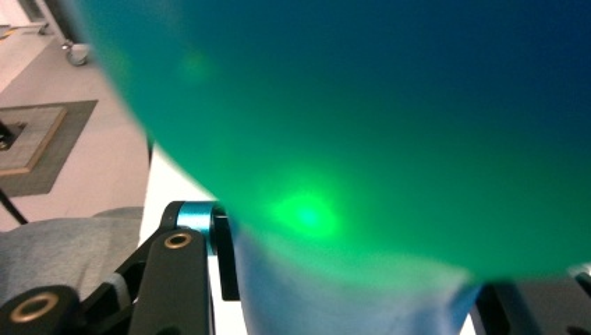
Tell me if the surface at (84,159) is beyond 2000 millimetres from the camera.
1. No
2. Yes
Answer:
1
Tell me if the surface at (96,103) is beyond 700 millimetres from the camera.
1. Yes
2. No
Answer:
1
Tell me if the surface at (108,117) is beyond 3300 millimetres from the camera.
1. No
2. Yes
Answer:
1
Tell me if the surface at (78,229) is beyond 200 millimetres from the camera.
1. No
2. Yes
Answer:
2
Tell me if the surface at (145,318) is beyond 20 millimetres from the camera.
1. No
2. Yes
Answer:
2
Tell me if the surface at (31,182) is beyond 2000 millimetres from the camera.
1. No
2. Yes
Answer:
1
